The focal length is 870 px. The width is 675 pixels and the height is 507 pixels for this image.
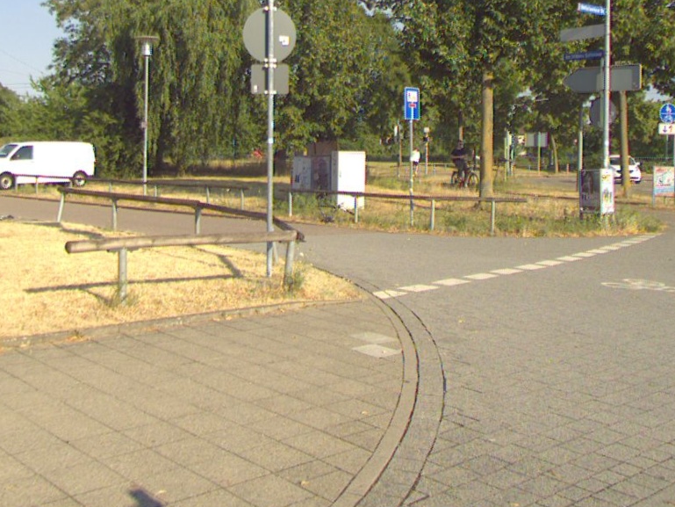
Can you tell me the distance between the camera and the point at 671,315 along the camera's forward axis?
8.58 m

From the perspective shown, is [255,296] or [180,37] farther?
[180,37]

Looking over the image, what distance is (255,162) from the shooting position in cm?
4476

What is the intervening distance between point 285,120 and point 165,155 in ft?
31.5

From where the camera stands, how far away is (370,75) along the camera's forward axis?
1515 inches

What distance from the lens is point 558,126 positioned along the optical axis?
252ft

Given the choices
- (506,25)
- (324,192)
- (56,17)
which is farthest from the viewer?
(56,17)

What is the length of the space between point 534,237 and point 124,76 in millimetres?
29275

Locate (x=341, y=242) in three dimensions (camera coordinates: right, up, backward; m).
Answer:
(0.05, 0.19, -14.32)

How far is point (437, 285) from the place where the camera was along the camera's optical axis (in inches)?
387

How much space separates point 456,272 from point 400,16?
480 inches

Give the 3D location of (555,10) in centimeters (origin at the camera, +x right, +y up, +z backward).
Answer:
(539, 584, -2188)

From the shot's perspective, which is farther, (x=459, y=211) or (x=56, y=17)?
(x=56, y=17)

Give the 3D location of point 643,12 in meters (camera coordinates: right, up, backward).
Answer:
(9.28, 7.08, -27.04)

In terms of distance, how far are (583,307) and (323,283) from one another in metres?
2.58

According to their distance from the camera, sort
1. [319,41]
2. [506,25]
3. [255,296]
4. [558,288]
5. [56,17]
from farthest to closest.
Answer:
[56,17]
[319,41]
[506,25]
[558,288]
[255,296]

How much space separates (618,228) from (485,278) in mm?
8255

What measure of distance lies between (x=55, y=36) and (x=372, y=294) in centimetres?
4496

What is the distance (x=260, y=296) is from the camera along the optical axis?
817cm

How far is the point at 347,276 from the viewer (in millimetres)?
10232

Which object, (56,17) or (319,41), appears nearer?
(319,41)

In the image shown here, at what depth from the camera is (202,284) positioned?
8683 mm

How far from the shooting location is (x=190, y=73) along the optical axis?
38298mm
